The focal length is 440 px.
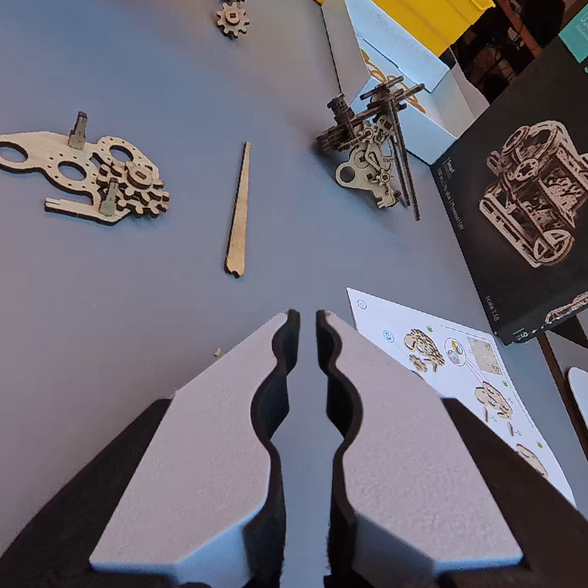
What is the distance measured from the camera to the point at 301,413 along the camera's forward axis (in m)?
0.182

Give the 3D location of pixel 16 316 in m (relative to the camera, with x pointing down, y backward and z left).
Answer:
(0.009, -0.143, 0.087)

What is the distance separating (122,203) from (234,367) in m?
0.111

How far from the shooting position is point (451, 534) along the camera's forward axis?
0.203 ft

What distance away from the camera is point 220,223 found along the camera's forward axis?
22.1 centimetres

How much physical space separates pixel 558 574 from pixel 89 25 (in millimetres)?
298

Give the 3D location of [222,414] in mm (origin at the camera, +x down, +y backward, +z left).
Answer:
(26, -89, 15)

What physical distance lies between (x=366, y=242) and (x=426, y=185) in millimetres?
150

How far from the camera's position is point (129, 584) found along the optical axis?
0.058 meters

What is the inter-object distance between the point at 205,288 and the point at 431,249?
0.210m

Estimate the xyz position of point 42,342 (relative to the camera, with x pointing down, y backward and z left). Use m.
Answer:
(0.017, -0.142, 0.079)

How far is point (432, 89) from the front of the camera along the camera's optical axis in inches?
22.58

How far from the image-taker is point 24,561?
61 mm

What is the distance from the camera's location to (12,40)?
0.215 meters

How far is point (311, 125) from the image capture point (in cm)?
33.8

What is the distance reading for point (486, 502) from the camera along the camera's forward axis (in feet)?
0.221
